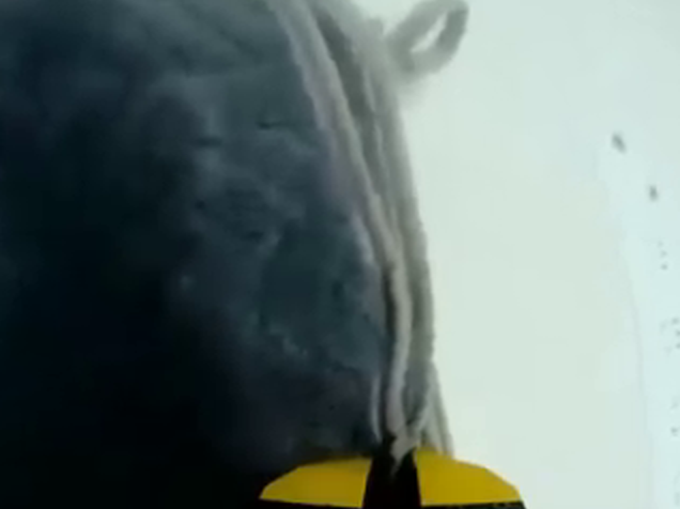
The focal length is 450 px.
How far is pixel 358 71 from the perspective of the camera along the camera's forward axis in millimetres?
135

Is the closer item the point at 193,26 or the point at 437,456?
the point at 437,456

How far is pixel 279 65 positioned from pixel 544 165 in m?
0.118

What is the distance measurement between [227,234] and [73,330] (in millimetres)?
48

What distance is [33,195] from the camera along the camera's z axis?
3.98 inches

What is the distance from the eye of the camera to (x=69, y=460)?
0.093 meters

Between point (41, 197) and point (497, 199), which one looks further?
point (497, 199)

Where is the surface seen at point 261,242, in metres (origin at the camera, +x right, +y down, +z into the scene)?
(-0.020, -0.003, 0.116)

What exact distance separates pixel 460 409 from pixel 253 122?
109 millimetres

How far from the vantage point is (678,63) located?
0.902 ft

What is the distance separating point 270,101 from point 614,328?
0.548 ft

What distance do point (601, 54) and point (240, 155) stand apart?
230 millimetres

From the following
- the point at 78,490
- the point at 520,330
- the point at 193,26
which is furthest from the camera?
the point at 520,330

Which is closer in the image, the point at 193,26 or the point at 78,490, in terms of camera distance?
the point at 78,490

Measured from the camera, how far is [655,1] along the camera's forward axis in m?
0.297

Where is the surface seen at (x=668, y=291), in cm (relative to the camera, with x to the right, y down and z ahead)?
(17.2, 2.0, 19.4)

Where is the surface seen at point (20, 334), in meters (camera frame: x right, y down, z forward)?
(-0.083, 0.021, 0.095)

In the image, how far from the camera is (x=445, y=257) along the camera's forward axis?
0.149m

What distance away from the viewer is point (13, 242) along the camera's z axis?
0.321 ft

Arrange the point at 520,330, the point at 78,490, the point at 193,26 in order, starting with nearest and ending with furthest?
the point at 78,490 → the point at 193,26 → the point at 520,330

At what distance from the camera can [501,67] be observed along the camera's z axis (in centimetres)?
18.2

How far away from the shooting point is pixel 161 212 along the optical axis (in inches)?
4.32

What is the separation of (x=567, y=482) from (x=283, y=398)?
122 millimetres
